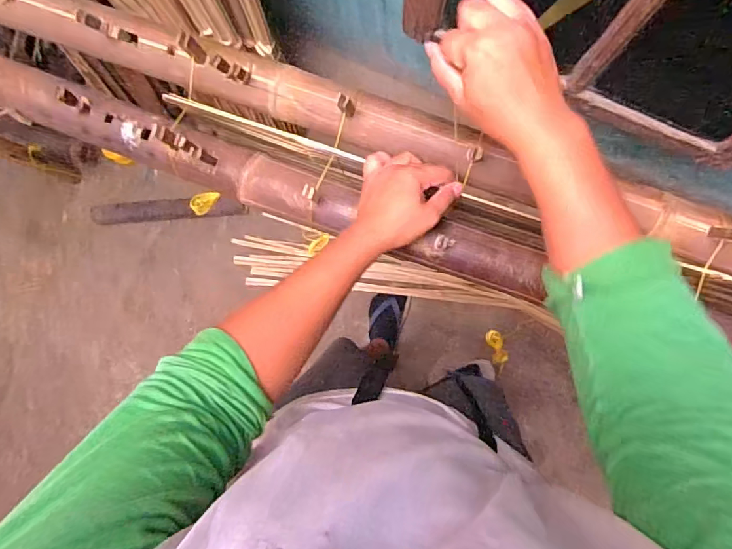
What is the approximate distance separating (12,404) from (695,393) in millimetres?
1889

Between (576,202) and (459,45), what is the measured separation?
6.38 inches

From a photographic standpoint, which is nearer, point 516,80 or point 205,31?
point 516,80

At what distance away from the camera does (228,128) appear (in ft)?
2.05

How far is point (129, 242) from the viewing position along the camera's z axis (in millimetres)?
1592

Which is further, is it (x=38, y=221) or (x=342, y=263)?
(x=38, y=221)

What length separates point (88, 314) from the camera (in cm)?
161.2

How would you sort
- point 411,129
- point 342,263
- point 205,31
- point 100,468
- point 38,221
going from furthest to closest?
point 38,221 → point 205,31 → point 411,129 → point 342,263 → point 100,468

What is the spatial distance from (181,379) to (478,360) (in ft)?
3.92

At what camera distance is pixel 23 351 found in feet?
5.21

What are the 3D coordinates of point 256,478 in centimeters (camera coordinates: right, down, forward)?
(-7.3, 13.7, 32.3)

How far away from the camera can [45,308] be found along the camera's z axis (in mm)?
1599

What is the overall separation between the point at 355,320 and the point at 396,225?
976mm

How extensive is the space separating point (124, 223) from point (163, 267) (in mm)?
189

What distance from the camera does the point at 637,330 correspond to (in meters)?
0.35

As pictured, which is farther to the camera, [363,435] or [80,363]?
[80,363]

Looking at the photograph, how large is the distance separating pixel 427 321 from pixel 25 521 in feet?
4.19

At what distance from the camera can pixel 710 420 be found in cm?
30.9

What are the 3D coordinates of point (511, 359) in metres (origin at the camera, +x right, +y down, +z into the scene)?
(0.434, 0.252, 1.432)

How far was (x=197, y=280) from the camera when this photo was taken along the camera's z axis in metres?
1.59

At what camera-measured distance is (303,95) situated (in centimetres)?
59.2

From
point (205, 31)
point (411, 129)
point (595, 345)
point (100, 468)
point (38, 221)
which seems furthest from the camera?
point (38, 221)

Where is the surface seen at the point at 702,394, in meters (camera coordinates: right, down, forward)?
(0.223, 0.079, 0.319)
